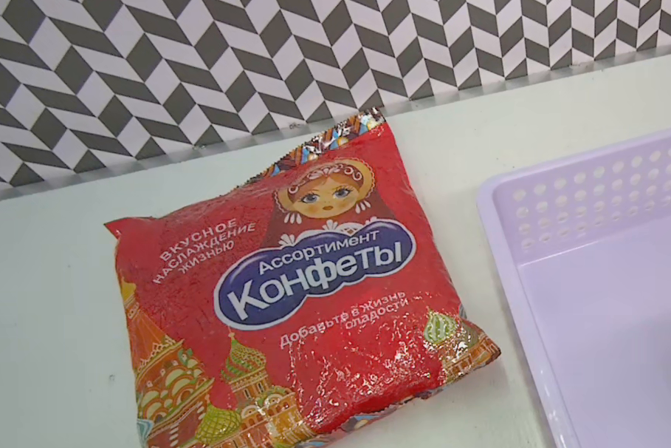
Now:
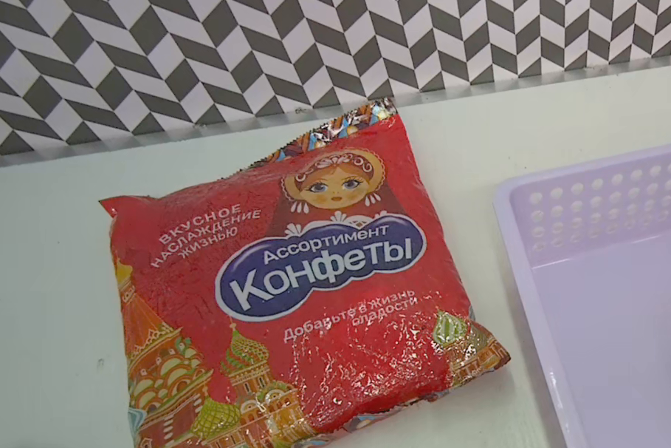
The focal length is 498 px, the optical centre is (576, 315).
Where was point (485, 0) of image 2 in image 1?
[467, 5]
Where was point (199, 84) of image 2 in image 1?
[196, 106]
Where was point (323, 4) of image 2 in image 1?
[309, 20]
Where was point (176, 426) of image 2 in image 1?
[181, 433]
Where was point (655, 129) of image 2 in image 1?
[641, 121]
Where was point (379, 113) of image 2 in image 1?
[367, 123]
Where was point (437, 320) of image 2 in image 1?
[428, 319]
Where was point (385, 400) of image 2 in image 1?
[380, 399]
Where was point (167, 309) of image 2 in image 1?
[169, 322]
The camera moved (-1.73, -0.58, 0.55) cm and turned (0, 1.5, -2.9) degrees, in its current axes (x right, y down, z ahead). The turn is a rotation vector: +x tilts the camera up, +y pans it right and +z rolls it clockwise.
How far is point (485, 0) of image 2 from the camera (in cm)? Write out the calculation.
Match in image 1: (467, 5)
Lens distortion: small, but non-square pixels can throw off triangulation
Estimated depth: about 44.2 cm
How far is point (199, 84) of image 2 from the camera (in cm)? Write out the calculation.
Match in image 1: (196, 106)
Lens distortion: small, but non-square pixels can throw off triangulation
Estimated depth: about 42.4 cm
